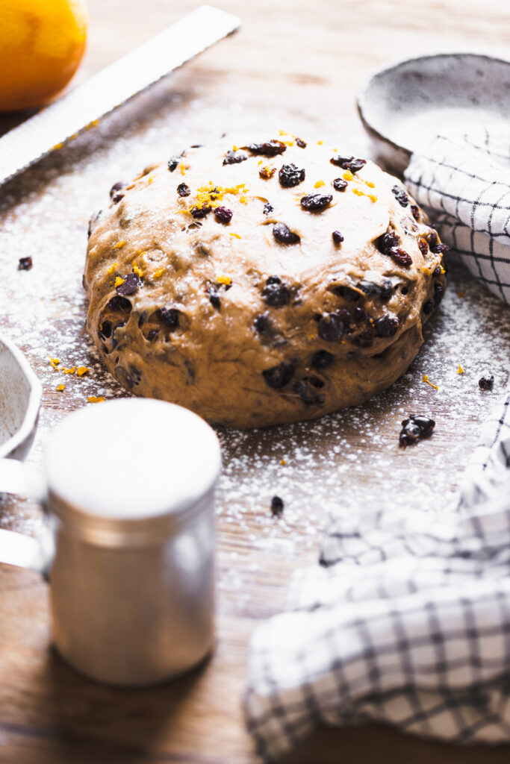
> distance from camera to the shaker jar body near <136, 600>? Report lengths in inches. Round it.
That's 19 in.
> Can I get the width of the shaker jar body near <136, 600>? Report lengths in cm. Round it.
8 cm or so.
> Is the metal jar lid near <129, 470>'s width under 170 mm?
yes
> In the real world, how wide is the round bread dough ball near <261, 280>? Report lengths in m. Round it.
It's about 0.19 m across.
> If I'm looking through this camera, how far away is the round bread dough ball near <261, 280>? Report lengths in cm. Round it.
It's roughly 62 cm from the lens.
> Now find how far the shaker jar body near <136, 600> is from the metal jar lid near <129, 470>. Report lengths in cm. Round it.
Close to 5 cm.
